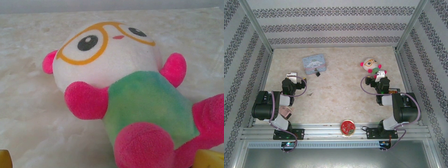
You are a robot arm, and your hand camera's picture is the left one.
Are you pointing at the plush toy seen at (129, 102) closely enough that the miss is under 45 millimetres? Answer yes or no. yes
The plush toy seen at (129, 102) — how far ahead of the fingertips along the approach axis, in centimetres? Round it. 6 centimetres
